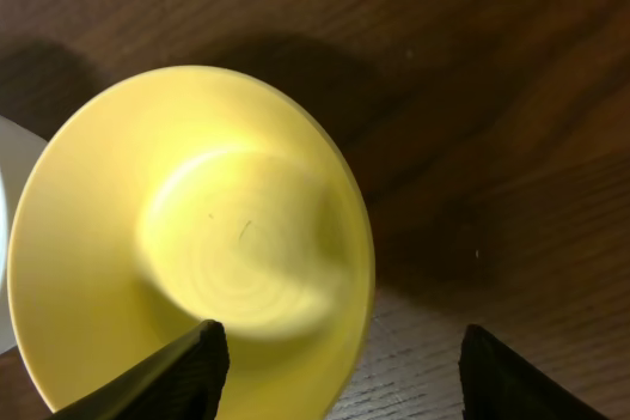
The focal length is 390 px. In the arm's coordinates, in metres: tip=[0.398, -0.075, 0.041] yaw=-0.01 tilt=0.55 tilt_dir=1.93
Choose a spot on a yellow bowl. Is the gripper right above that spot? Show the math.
Yellow bowl: at (191, 219)
Where the gripper would land: (368, 317)
Gap right in the image: about -0.075 m
Gap up in the image: about 0.037 m
Image right, in the arm's axes = (cos(yaw), sin(yaw)) = (cos(-0.01), sin(-0.01)) = (1.000, -0.010)
Image up, in the arm's axes = (-sin(yaw), cos(yaw)) = (0.010, 1.000)
Move = gap right * image right + gap up * image up = -0.075 * (1.000, -0.010) + 0.037 * (0.010, 1.000) = (-0.075, 0.038) m
Target = tip + move = (0.398, -0.075) + (-0.075, 0.038) = (0.323, -0.037) m
Length of the move = sqrt((-0.075)^2 + 0.038^2) = 0.084 m
Lined up (within 0.02 m)? 0.084 >= 0.02, so no
